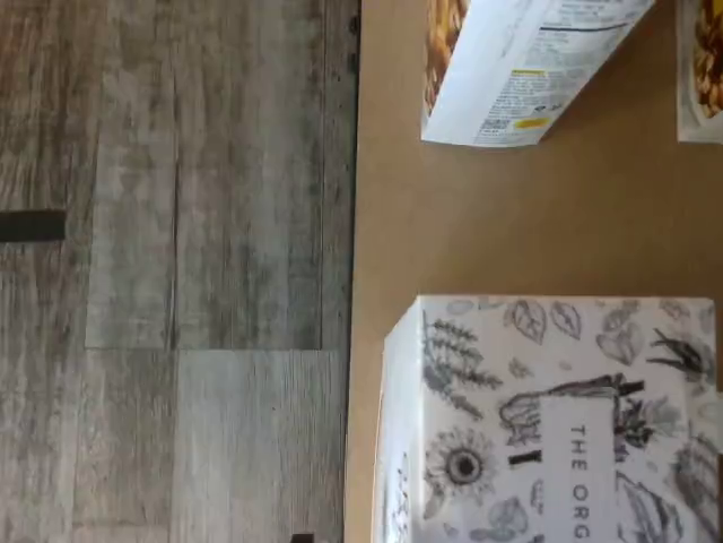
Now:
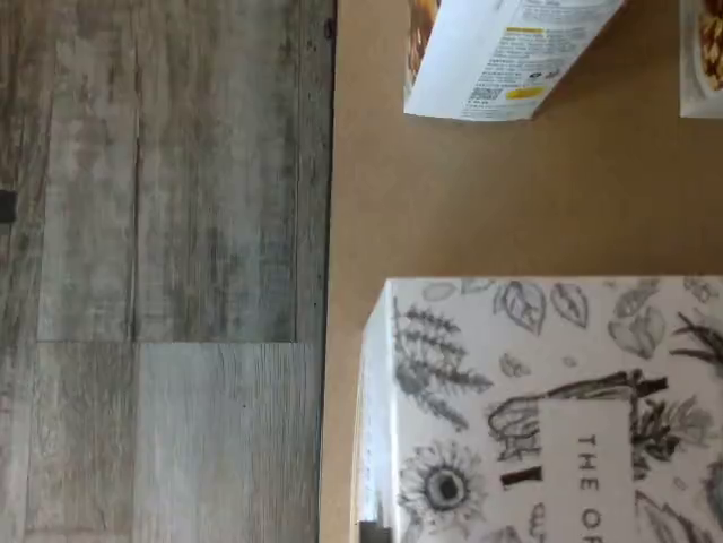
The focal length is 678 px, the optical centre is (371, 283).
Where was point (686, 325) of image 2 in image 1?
[661, 338]
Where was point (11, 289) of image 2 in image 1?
[61, 300]
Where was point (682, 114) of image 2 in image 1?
[680, 139]
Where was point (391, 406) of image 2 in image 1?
[419, 400]
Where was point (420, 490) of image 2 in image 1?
[443, 468]
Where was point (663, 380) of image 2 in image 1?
[641, 383]
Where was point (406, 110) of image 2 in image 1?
[423, 137]
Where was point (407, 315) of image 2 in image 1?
[434, 325]
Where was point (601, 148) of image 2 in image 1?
[604, 172]
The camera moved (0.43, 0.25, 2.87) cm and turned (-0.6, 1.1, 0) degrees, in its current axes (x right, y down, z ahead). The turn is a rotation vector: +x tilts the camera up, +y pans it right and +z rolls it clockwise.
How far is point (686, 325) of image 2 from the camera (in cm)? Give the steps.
Match in image 1: (661, 338)
Lens distortion: small
Without the rotation = (661, 338) rotated by (0.6, -1.1, 0) degrees = (646, 330)
Shift in x = 646 - 686 = -40 px
Pixels from centre = 646 - 371 = 275 px
Depth = (focal length * move right - pixels from centre * move ahead) / shift = (678 * 0.43 - 275 * 2.87) / (-40) = (291.54 - 789.25) / (-40) = -497.71 / (-40) = 12.4 cm
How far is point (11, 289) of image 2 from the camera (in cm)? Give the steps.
Match in image 1: (61, 300)
Lens distortion: small
Without the rotation = (61, 300) rotated by (0.6, -1.1, 0) degrees = (45, 293)
Shift in x = 45 - 11 = 34 px
Pixels from centre = 45 - 371 = -326 px
Depth = (focal length * move right - pixels from centre * move ahead) / shift = (678 * 0.43 - (-326) * 2.87) / 34 = (291.54 - (-935.62)) / 34 = 1227.16 / 34 = 36.1 cm
